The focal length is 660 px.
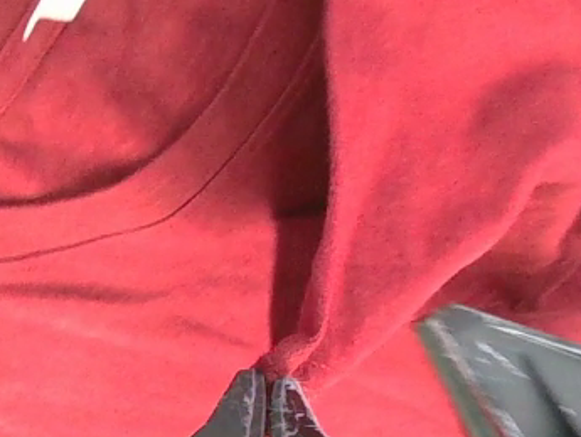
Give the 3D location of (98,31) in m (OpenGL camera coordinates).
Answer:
(-0.053, 0.051, -0.185)

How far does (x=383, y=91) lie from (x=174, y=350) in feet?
0.390

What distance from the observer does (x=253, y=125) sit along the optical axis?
0.216m

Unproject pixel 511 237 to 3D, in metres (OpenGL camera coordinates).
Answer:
(0.088, -0.008, -0.263)

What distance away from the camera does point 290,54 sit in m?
0.211

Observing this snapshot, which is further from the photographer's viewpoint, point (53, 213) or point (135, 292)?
point (135, 292)

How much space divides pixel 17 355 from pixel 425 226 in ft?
0.472

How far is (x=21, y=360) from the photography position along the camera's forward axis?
219mm

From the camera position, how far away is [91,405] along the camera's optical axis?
0.785ft

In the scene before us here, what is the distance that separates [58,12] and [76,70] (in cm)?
1.5

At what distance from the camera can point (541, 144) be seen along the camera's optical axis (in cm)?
23.3

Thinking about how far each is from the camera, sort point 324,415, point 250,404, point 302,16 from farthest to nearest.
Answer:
point 324,415 > point 302,16 > point 250,404

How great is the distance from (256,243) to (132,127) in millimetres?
61

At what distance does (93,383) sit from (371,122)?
136mm

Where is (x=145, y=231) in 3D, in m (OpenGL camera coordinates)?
(-0.047, -0.005, -0.215)

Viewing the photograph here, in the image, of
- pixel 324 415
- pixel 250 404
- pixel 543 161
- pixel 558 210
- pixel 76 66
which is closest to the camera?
pixel 250 404

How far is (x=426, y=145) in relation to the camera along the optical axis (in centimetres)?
22.1

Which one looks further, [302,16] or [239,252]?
[239,252]

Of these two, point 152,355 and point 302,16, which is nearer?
point 302,16

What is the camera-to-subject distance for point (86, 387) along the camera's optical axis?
234mm

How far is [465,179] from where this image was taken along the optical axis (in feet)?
0.740

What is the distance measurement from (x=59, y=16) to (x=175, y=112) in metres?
0.042

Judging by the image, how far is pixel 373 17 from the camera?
0.659 ft
